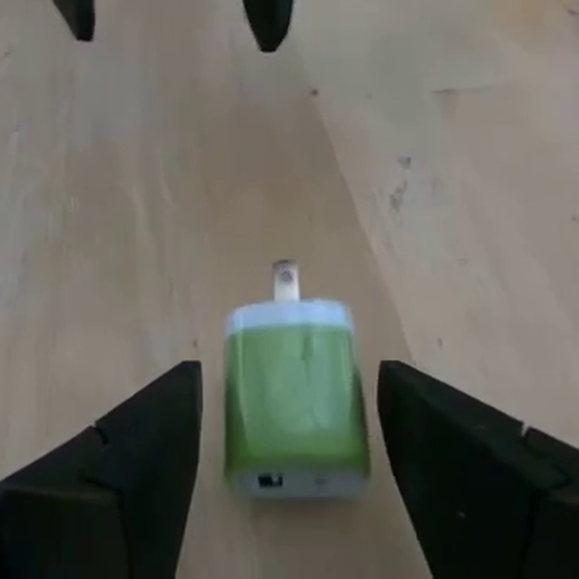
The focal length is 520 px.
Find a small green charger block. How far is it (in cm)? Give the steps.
Location: (295, 412)
Endpoints: (227, 394), (361, 391)
Span in pixels = sqrt((361 - 227)^2 + (394 - 391)^2) = 134 px
Actual span: about 2.6 cm
Distance from the camera = focal length * actual span / span in pixels = 520 * 2.6 / 134 = 10.1 cm
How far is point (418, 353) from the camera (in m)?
0.141
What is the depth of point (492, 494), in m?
0.066
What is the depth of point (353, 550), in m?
0.113
